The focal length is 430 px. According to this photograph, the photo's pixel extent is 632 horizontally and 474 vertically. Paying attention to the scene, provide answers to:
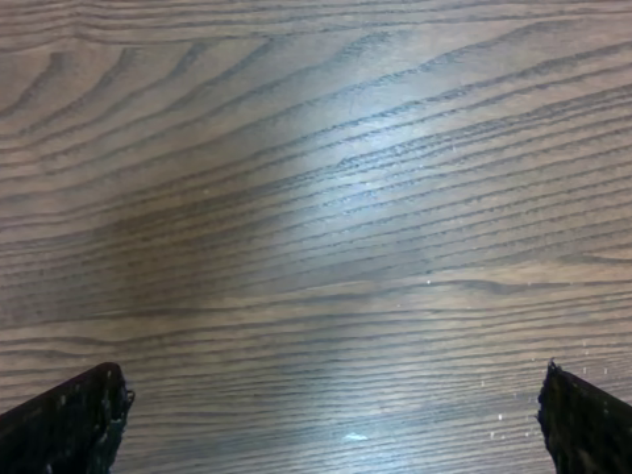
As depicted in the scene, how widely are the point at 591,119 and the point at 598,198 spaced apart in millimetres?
41

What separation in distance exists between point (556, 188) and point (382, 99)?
10.2 cm

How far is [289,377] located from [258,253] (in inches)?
2.57

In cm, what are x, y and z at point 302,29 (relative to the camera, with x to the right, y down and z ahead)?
(-0.6, -9.6, 19.9)

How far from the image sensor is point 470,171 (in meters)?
0.211

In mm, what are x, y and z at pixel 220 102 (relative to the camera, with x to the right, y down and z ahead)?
(-44, -63, 201)

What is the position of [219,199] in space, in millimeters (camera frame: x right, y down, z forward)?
(-46, -18, 206)

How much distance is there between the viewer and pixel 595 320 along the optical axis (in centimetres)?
22.4

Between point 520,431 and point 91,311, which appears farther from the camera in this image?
point 520,431

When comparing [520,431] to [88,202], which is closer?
[88,202]

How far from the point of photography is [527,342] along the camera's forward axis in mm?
223

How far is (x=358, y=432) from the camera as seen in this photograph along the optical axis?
0.734 feet

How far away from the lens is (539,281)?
22.0 cm

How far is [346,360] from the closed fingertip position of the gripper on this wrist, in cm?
12.7

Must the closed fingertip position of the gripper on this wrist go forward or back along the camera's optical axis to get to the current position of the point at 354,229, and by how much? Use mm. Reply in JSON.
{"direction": "forward", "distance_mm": 116}

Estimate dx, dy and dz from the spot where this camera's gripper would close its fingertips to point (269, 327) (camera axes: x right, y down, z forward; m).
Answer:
(-0.027, 0.011, 0.119)

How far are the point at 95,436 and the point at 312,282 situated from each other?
0.135m

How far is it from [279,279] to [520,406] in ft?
0.490

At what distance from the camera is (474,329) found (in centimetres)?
22.1

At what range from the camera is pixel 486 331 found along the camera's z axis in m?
0.221

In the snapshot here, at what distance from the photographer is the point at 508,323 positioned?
221 millimetres

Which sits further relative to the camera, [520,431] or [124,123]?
[520,431]

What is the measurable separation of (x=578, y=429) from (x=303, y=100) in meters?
0.170

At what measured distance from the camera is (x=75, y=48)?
0.195m

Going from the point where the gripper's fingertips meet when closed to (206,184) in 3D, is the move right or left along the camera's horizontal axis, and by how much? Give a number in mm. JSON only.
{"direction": "left", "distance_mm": 56}
